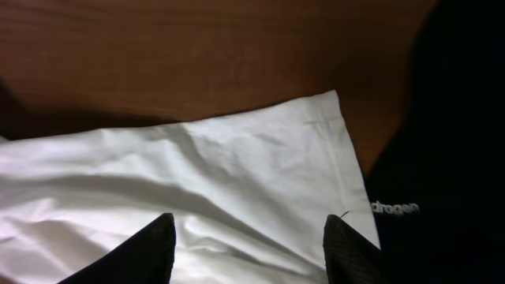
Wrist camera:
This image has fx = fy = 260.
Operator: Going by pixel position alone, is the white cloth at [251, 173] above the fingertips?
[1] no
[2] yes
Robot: [2] yes
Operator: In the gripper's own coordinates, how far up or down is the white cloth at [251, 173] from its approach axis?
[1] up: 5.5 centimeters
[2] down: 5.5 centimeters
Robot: [2] down: 5.5 centimeters
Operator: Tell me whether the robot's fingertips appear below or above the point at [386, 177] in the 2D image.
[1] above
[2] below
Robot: [2] below
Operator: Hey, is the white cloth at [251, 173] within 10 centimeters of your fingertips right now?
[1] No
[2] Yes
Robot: [1] No
